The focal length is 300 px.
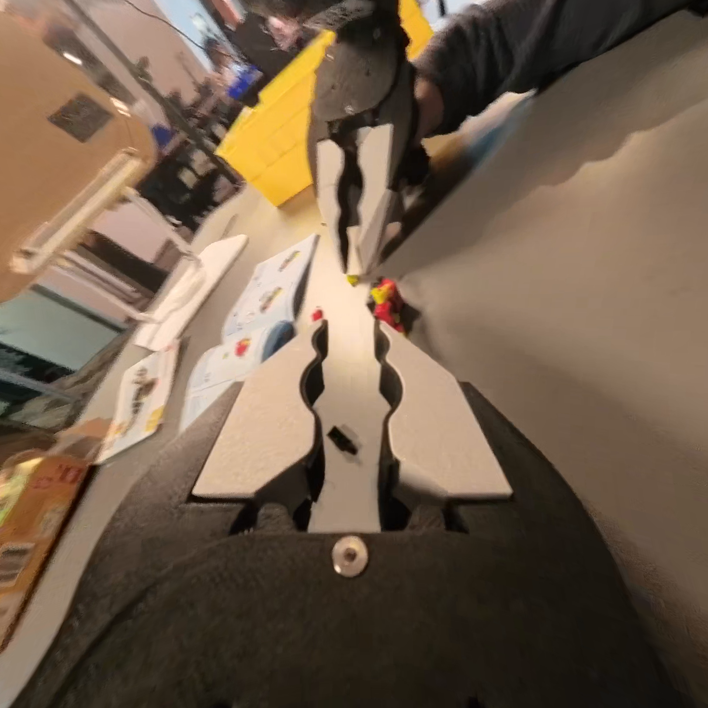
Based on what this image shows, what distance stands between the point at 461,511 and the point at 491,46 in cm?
32.5

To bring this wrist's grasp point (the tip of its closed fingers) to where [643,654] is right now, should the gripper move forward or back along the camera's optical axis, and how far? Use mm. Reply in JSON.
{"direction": "back", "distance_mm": 109}

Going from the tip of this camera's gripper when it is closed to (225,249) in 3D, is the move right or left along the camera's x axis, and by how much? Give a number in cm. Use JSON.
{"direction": "left", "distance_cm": 21.8}

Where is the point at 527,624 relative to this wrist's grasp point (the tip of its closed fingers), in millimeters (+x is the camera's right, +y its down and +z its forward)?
(25, 54, -109)

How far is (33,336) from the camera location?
338.6cm

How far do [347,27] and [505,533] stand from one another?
0.297 metres

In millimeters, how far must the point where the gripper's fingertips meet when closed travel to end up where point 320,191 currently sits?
152

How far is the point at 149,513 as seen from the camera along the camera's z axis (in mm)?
60

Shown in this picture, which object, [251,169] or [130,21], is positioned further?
[130,21]

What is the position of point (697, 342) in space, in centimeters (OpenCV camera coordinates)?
(13.1, -0.5, 11.3)

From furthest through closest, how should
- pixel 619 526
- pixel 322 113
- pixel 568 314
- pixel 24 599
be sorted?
1. pixel 24 599
2. pixel 322 113
3. pixel 568 314
4. pixel 619 526

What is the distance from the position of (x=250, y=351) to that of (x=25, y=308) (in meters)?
4.510

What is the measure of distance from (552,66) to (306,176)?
30.7 centimetres

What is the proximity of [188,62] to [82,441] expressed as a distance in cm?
603.8

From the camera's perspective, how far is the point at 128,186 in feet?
1.374

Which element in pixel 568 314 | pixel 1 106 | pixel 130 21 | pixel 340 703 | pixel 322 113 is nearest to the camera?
pixel 340 703

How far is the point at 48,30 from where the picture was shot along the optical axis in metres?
3.678

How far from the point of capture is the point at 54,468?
0.311 m

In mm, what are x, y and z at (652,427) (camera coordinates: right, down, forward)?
(108, 27, 108)

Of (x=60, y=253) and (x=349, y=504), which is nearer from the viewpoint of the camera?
(x=349, y=504)

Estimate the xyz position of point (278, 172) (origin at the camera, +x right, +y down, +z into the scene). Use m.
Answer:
(-0.109, -0.265, 0.433)

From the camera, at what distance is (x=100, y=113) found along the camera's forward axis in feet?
1.346

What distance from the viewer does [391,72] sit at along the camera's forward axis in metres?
0.192

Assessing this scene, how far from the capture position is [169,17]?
4282 mm

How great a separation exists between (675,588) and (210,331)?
40.3cm

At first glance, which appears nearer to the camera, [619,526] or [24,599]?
[619,526]

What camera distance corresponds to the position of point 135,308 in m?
3.789
